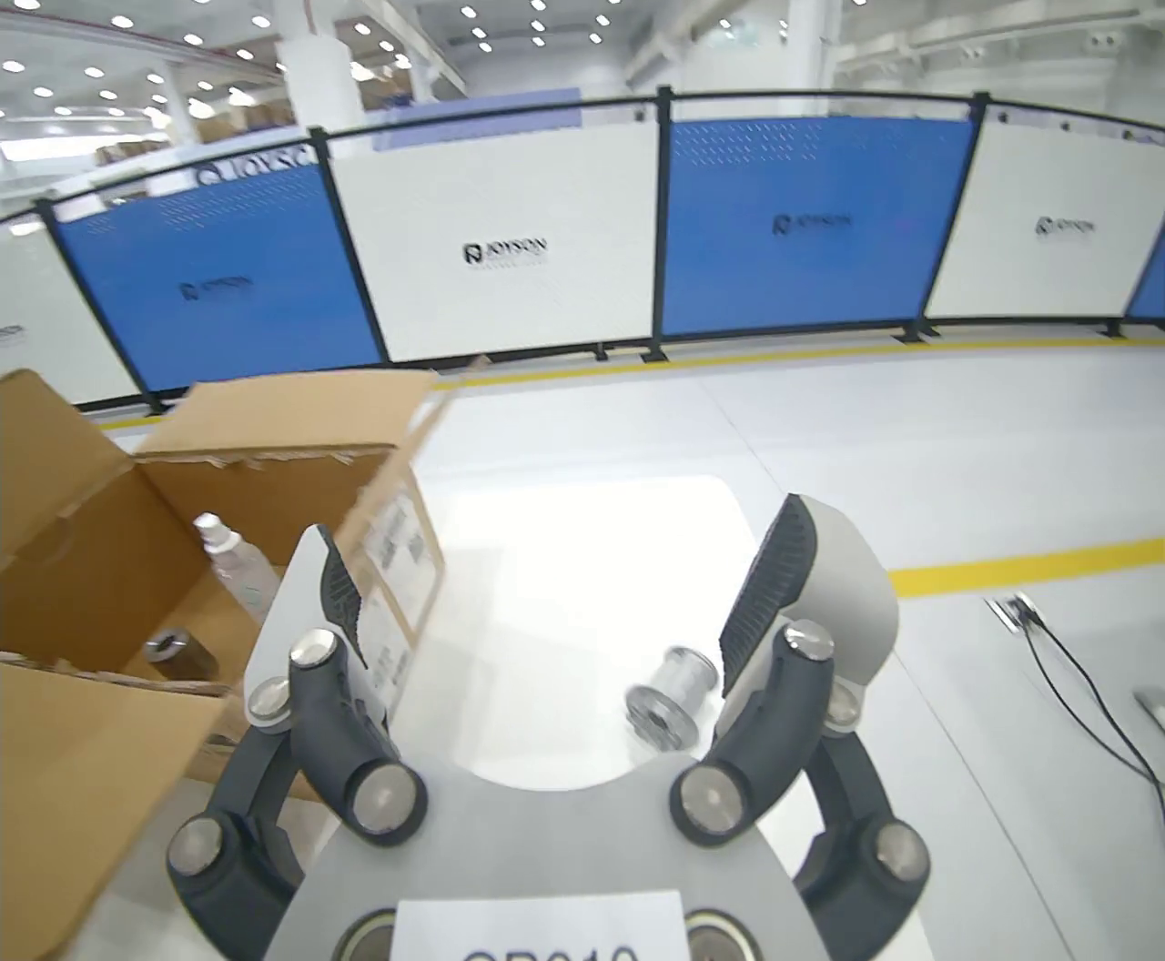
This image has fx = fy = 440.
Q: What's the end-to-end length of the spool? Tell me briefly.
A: I'd say 2.8 inches.
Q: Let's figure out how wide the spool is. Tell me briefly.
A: 1.9 inches wide.
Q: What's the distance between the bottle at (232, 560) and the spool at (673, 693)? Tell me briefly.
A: ~14.5 inches
